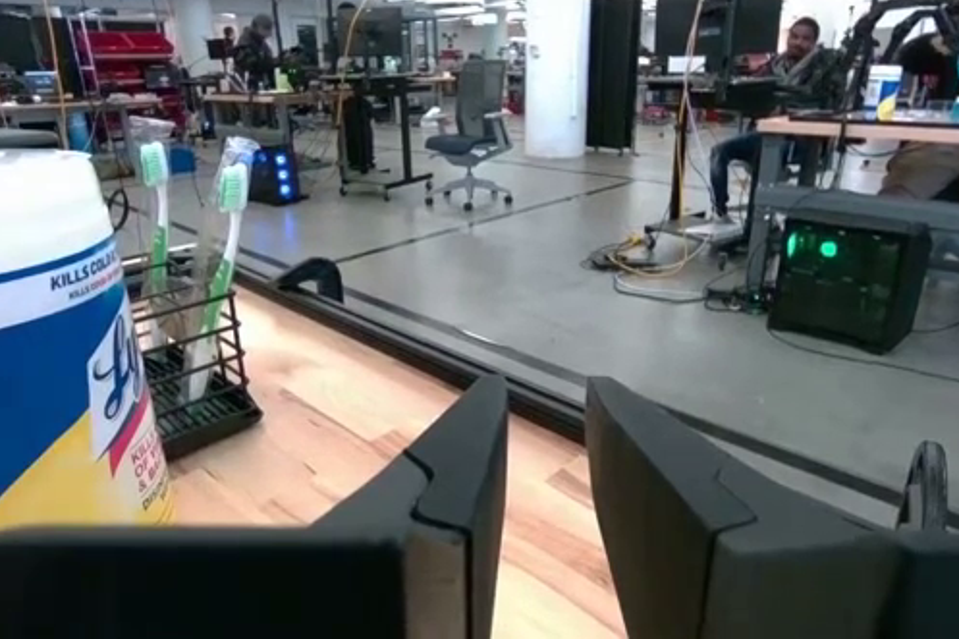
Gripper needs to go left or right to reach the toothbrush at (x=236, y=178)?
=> left
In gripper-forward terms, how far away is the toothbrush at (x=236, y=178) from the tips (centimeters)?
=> 29.2
